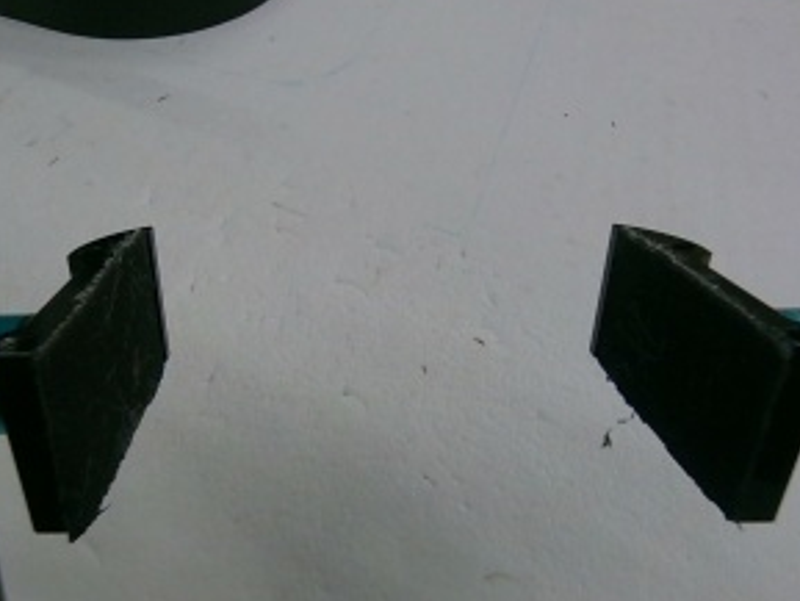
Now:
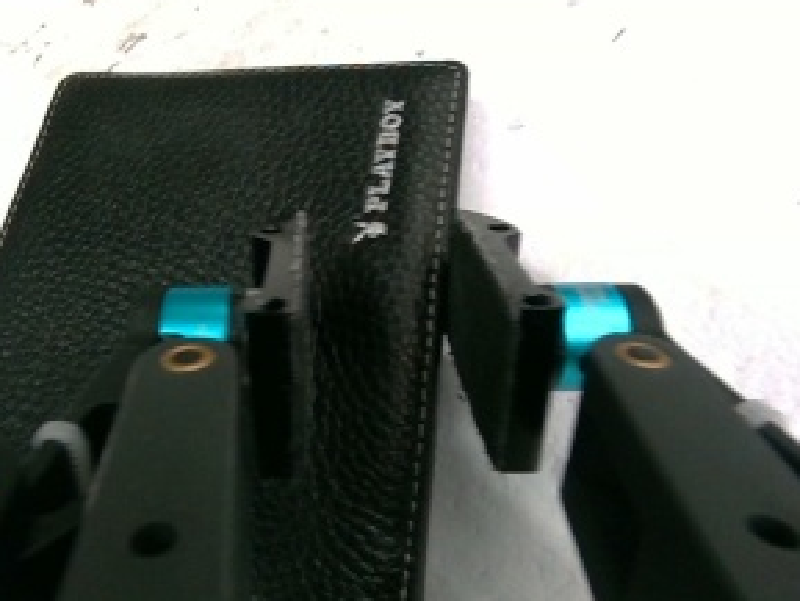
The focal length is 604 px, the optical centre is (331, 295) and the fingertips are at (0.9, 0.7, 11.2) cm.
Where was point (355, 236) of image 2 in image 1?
out of view
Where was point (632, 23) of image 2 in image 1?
[63, 154]
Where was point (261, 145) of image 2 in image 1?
out of view
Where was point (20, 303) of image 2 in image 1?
out of view
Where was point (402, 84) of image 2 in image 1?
out of view
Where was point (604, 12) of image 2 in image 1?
[47, 148]
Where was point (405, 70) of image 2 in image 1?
out of view
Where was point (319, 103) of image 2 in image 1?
out of view
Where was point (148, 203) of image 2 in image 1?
out of view
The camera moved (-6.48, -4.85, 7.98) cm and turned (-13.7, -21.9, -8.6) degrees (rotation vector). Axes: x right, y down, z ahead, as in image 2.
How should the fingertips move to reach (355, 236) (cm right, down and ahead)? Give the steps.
Match in image 1: out of view, so can't triangulate
Estimated depth ≈ 10.7 cm
Right of the camera = (x - centre x) · depth / focal length = (355 - 331) · 10.7 / 604 = 0.4 cm
Down from the camera = (y - centre y) · depth / focal length = (236 - 295) · 10.7 / 604 = -1.0 cm
From the fingertips = (right, down, depth) - fingertips = (0.4, -1.0, 10.7) - (0.9, 0.7, 11.2) = (-0.5, -1.7, -0.5) cm
Between the fingers? maybe
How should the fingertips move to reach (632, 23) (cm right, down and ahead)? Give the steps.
Match in image 1: (63, 154)
Lens distortion: small
Corrected for the turn = (63, 154) rotated by (13.7, 21.9, 8.6) degrees = (332, -15)
Shift in x = 332 - 632 = -300 px
Pixels from centre = 332 - 331 = 1 px
Depth = (focal length · move right - pixels from centre · move ahead) / shift = (604 · (-6.48) - 1 · 7.98) / (-300) = (-3913.92 - 7.98) / (-300) = -3921.9 / (-300) = 13.1 cm
Right of the camera = (x - centre x) · depth / focal length = (632 - 331) · 13.1 / 604 = 6.5 cm
Down from the camera = (y - centre y) · depth / focal length = (23 - 295) · 13.1 / 604 = -5.9 cm
From the fingertips = (right, down, depth) - fingertips = (6.5, -5.9, 13.1) - (0.9, 0.7, 11.2) = (5.6, -6.6, 1.9) cm
Between the fingers? no
